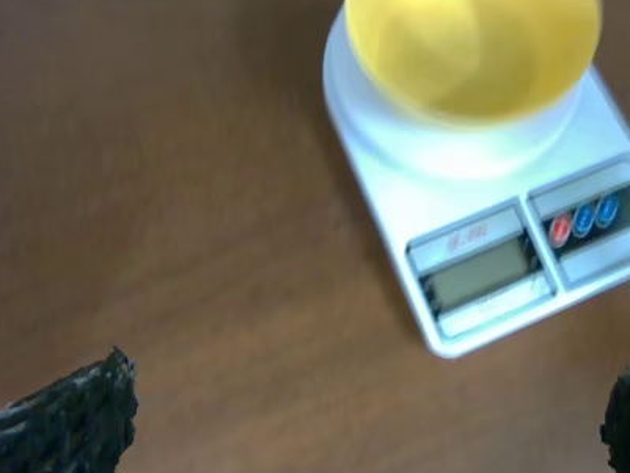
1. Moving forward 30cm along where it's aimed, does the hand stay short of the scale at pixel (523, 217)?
No.
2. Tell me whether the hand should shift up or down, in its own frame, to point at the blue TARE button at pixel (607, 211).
Down.
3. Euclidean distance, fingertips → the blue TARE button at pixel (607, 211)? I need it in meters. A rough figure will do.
0.23m.
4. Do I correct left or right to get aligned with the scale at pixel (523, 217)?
Right.
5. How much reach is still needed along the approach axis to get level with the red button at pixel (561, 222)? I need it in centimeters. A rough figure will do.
18cm.
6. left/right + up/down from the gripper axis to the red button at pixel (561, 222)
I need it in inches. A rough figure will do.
4in right, 2in down.
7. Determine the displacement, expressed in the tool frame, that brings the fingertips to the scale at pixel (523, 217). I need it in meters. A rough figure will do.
0.08m right, 0.05m down, 0.18m forward.
